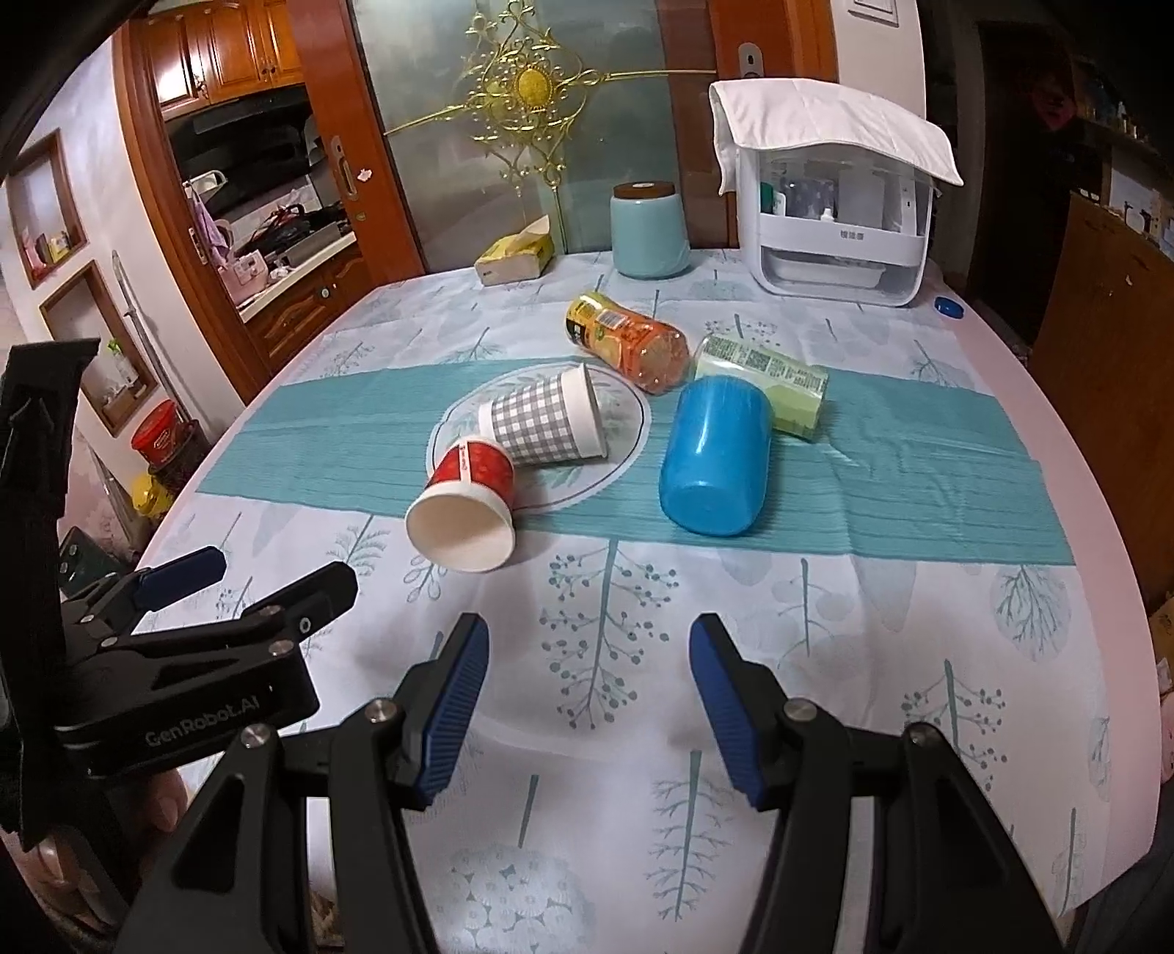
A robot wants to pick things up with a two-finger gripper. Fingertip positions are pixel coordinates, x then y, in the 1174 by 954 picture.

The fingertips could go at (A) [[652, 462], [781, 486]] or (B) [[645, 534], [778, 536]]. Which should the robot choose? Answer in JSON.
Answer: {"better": "A", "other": "misses"}

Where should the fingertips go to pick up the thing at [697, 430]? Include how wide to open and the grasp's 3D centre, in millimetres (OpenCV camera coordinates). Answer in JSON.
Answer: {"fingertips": [[655, 446], [783, 465]], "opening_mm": 90, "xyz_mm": [89, -34, 296]}

